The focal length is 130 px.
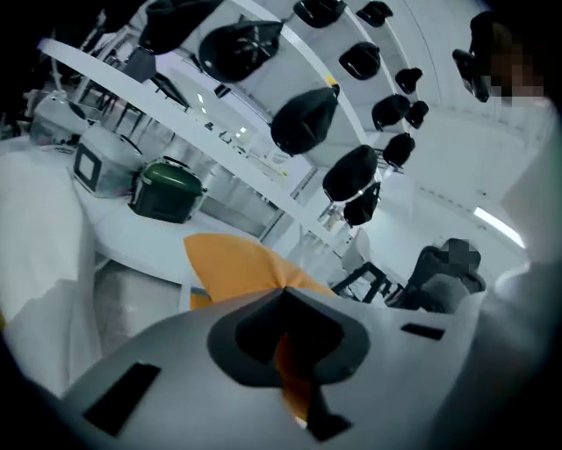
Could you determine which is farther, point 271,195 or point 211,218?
point 211,218

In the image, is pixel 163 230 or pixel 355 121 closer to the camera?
pixel 355 121

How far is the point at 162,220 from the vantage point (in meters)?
0.521

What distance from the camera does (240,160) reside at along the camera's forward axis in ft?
1.025

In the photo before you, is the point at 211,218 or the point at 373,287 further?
the point at 211,218

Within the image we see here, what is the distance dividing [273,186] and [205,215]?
2.340 ft

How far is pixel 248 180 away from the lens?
13.49 inches

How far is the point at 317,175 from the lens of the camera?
1093 millimetres

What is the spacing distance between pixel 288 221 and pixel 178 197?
31.95 inches

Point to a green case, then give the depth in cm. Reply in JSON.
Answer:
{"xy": [167, 190], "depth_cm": 46.2}

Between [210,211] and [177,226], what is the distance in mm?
342

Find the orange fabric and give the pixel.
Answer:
[233,263]

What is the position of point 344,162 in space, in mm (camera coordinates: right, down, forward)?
(228, -227, 432)

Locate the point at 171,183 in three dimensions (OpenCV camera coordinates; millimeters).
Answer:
(-477, -178, 465)

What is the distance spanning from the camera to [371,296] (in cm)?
46.6

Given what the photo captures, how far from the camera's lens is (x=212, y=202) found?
2.935 feet

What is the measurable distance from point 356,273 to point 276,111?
1023 millimetres

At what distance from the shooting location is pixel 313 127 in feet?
0.893

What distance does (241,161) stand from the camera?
315mm
